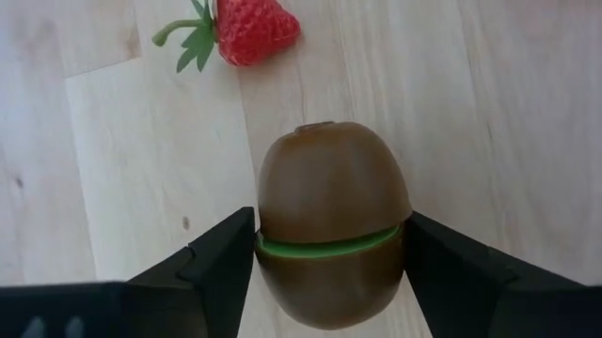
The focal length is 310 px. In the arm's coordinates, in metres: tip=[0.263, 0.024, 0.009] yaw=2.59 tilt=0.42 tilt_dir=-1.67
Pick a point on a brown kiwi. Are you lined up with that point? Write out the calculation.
Brown kiwi: pixel (329, 221)
Where the gripper would land: (331, 224)
Offset right in the image ≈ 0.002 m
Offset up in the image ≈ 0.005 m
Image right, in the arm's axes = (cos(yaw), sin(yaw)) = (cos(2.59), sin(2.59)) = (-0.852, 0.524)
Image up, in the arm's axes = (-sin(yaw), cos(yaw)) = (-0.524, -0.852)
Move = offset right × image right + offset up × image up = 0.002 × (-0.852, 0.524) + 0.005 × (-0.524, -0.852) = (-0.004, -0.003) m
Target = tip + move = (0.263, 0.024) + (-0.004, -0.003) = (0.259, 0.021) m
Length of the move = √((-0.004)² + (-0.003)²) = 0.005 m
Lined up (within 0.02 m)? 0.005 < 0.02, so yes
